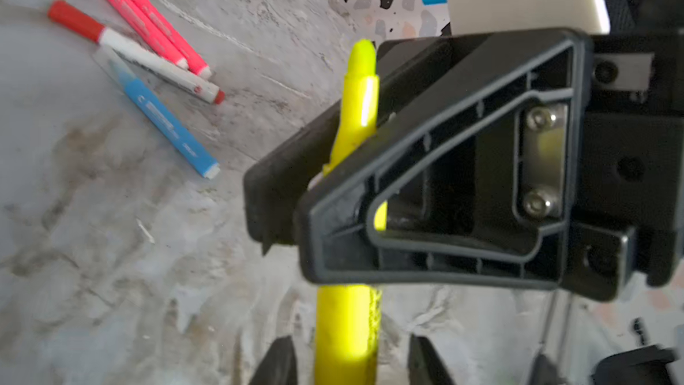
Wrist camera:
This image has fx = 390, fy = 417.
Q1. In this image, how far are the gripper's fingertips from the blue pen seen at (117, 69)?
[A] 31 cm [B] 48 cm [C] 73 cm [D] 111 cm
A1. A

